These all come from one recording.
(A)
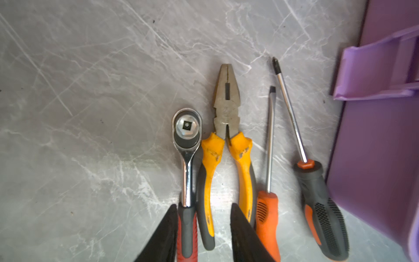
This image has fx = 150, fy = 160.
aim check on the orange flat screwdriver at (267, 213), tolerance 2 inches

no

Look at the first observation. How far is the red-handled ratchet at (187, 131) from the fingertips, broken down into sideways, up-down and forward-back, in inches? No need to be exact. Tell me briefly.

Should be 1 inch left, 1 inch up and 2 inches forward.

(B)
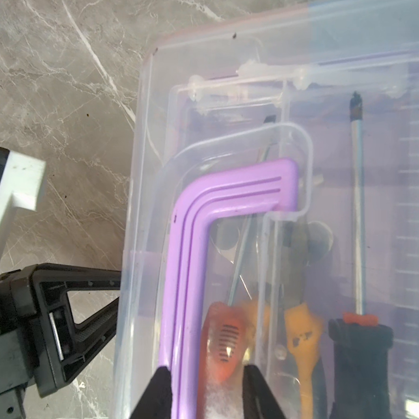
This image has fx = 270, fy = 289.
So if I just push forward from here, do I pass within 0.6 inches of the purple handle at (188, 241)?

no

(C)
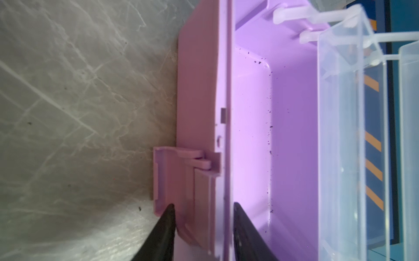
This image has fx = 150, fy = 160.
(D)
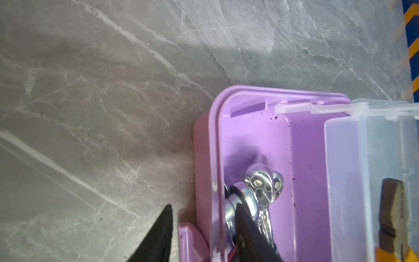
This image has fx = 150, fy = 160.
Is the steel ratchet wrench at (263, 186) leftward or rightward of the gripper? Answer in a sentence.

The answer is right.

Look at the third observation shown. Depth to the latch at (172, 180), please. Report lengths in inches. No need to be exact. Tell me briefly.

4 inches, roughly.

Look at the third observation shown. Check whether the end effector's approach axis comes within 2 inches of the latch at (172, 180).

yes

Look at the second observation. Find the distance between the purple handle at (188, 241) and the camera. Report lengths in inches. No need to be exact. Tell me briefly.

5 inches.

